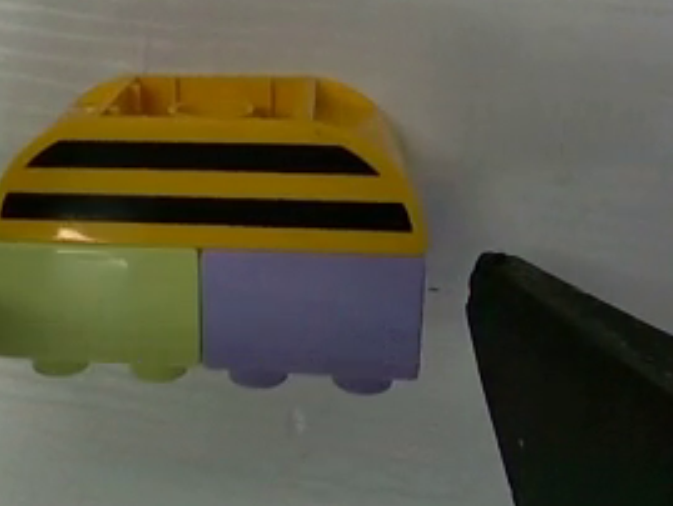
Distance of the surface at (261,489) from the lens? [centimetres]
Maybe 18.9 cm.
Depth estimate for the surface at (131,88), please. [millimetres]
Around 151 mm.
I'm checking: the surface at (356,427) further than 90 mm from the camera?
Yes
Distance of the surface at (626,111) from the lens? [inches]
Around 6.4 in.
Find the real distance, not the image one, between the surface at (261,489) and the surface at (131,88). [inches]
It's about 3.2 in.
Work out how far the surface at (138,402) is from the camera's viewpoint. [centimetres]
I'd say 18.3 cm.
